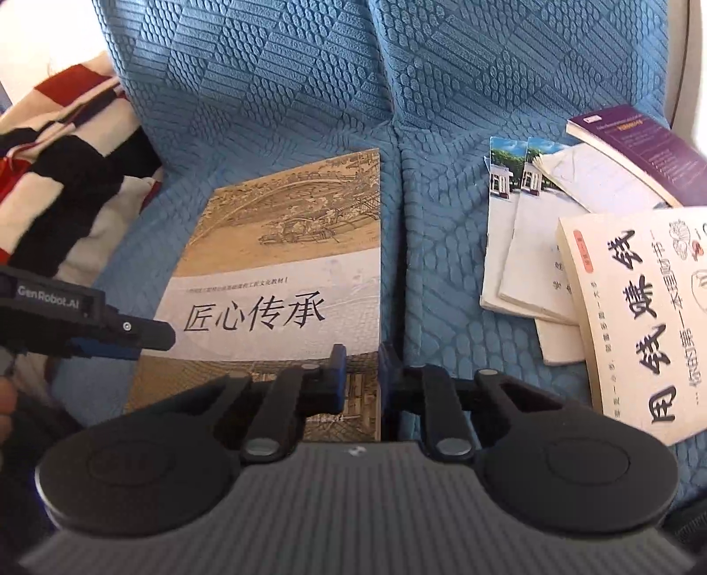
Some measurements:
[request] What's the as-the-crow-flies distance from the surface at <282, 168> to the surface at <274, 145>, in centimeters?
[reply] 6.6 centimeters
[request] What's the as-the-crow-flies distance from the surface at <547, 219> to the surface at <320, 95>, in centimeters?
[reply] 27.2 centimeters
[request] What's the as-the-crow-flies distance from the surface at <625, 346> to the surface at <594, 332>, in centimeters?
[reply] 2.1 centimeters
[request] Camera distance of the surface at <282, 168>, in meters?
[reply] 0.330 meters
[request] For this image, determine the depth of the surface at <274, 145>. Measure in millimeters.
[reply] 373 millimeters
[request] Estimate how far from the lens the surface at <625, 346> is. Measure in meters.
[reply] 0.123 meters
